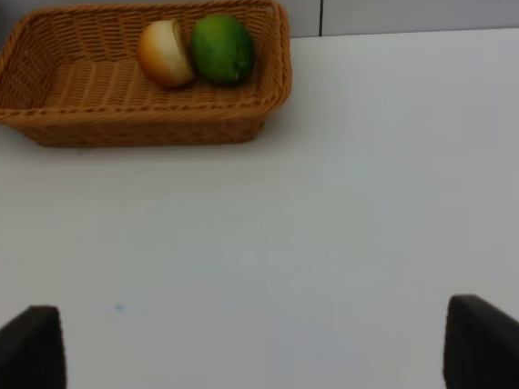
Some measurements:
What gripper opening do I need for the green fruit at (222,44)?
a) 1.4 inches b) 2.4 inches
b)
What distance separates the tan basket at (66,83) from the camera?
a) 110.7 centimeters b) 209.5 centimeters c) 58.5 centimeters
c)
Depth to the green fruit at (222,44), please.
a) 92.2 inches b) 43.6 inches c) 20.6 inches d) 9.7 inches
c)
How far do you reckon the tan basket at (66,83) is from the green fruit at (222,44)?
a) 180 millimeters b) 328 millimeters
a)
